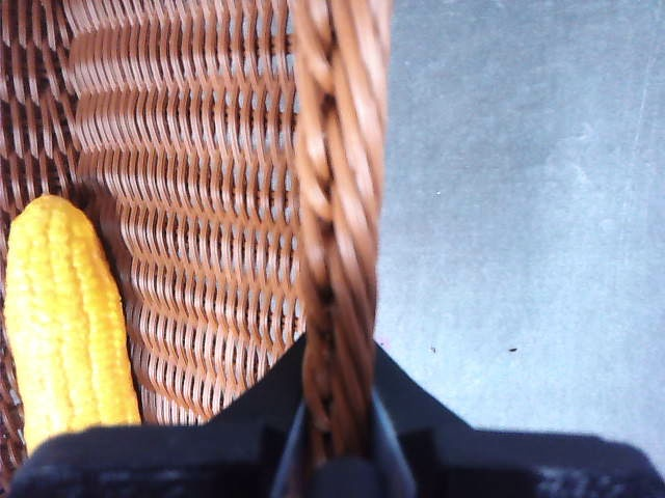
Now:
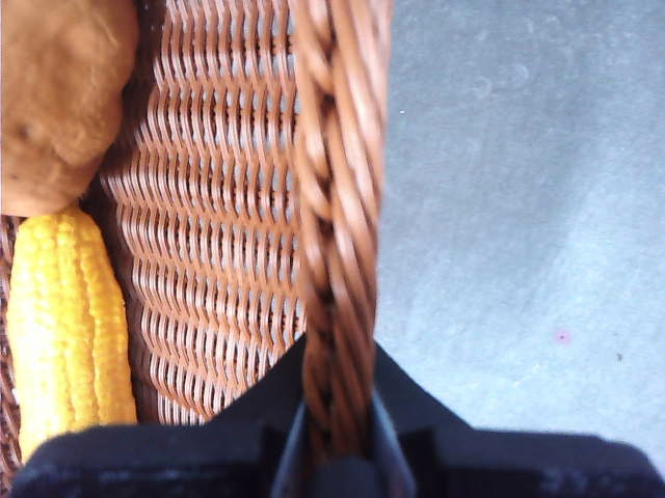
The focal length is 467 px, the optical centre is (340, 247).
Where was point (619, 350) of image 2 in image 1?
[434, 341]
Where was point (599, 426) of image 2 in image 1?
hidden
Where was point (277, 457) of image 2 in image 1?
on the gripper
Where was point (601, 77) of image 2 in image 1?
hidden
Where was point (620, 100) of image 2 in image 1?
hidden
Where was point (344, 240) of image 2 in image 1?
moved
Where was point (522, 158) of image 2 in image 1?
hidden
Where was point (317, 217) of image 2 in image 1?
moved
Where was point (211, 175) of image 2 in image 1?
moved
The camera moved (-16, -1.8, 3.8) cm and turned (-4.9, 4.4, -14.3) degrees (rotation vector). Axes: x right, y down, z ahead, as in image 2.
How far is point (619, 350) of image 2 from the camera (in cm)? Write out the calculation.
In image 1: (434, 341)
Lens distortion: small
Without the rotation = (434, 341) rotated by (4.9, -4.4, 14.3) degrees = (376, 315)
Parallax in x = 376 − 619 = -243 px
Pixels from centre = 376 − 340 = 36 px
Depth = (focal length × move right − pixels from centre × move ahead) / parallax = (467 × (-16) − 36 × 3.8) / (-243) = (-7472 − 136.8) / (-243) = -7608.8 / (-243) = 31.3 cm
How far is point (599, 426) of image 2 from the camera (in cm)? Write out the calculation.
In image 1: hidden, so can't triangulate
Estimated depth ≈ 32.0 cm
